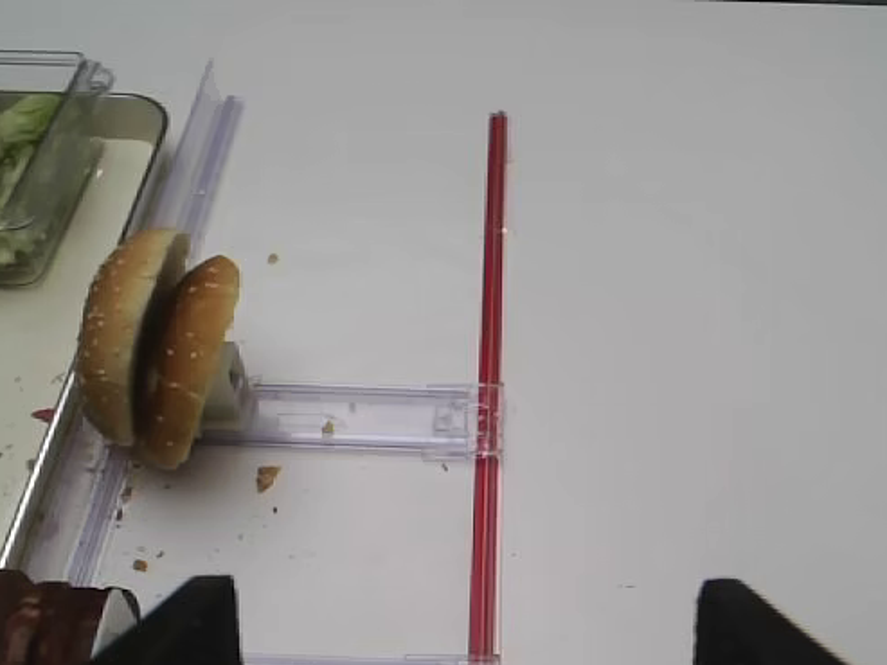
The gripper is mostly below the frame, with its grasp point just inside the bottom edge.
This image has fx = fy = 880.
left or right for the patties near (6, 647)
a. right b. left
b
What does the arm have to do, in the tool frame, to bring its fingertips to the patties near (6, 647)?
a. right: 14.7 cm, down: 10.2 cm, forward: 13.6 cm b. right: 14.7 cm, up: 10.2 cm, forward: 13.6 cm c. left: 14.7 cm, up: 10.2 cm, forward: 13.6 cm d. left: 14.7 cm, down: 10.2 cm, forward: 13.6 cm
d
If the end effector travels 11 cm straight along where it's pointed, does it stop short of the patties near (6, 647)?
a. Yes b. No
a
